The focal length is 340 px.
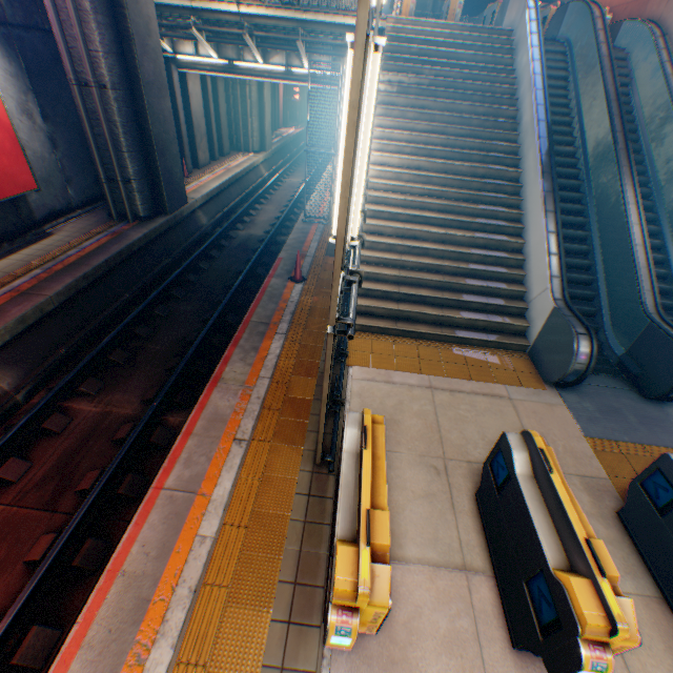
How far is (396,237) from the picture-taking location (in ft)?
27.6

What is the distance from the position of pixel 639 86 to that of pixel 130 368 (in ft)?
54.1

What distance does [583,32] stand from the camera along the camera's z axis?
10.2 meters

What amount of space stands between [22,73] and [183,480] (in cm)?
1207

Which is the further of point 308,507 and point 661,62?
point 661,62

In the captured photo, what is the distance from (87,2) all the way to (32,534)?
472 inches

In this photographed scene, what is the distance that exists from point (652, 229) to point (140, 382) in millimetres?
13376

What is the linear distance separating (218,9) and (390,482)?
15130 millimetres

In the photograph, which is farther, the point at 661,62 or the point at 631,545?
the point at 661,62

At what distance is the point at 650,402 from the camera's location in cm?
661

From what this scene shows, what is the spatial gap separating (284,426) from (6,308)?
22.3 ft

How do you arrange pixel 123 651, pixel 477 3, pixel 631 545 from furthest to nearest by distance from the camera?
1. pixel 477 3
2. pixel 631 545
3. pixel 123 651

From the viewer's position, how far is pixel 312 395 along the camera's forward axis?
236 inches

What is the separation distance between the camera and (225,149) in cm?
2102

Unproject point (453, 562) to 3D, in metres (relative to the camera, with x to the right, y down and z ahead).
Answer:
(1.41, 2.72, 4.06)

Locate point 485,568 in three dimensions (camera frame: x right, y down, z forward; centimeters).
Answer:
(178, 278, 404)

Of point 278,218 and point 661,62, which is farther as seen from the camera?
point 278,218

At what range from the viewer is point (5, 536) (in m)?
4.94

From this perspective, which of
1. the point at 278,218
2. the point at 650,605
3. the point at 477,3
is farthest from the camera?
the point at 477,3

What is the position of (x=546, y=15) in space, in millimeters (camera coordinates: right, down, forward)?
(7876, -12060, 12633)

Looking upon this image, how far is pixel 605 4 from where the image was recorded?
13102mm

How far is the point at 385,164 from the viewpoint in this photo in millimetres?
9008

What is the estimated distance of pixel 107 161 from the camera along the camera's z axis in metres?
10.7
